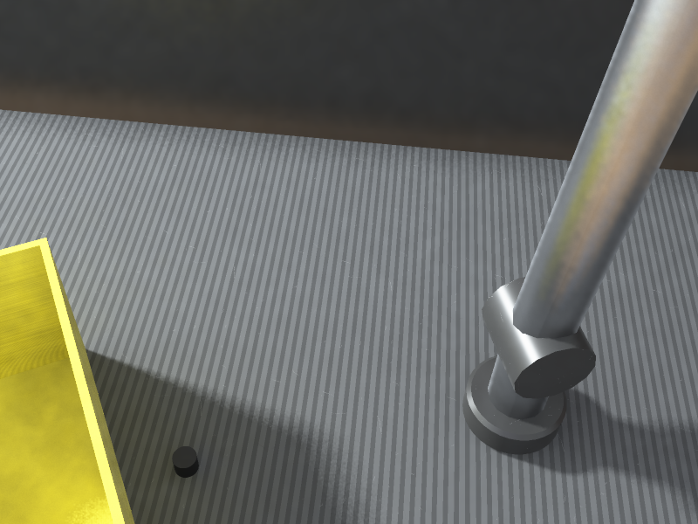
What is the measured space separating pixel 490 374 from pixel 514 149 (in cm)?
42.0

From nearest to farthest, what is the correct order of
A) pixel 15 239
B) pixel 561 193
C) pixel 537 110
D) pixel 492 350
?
pixel 561 193 < pixel 492 350 < pixel 15 239 < pixel 537 110

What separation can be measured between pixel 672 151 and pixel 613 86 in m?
0.643

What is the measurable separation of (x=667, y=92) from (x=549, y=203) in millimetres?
529

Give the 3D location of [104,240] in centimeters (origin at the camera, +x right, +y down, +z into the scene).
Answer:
(-28.5, -2.5, 96.2)

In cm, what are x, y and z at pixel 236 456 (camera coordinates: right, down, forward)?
(-10.7, 18.5, 78.6)

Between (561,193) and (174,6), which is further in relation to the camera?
(174,6)

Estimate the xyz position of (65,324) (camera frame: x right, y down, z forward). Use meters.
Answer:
(-0.231, 0.051, 0.672)

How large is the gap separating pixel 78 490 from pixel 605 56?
0.767 metres

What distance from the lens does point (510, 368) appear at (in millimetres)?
706

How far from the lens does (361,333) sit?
88.7 cm

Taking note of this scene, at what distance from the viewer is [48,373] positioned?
0.836m

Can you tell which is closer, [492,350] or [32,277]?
[32,277]

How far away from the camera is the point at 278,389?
2.747 ft

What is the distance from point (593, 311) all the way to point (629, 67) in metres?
0.458

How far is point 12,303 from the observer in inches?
30.06

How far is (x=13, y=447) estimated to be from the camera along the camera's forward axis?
0.781 m

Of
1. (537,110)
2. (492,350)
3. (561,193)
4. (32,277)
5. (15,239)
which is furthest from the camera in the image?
(537,110)

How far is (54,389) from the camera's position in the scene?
82.4 centimetres

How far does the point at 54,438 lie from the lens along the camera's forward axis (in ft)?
2.587

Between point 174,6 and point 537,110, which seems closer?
point 174,6

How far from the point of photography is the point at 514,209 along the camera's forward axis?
1.020 meters

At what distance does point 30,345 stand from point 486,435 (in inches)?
17.85
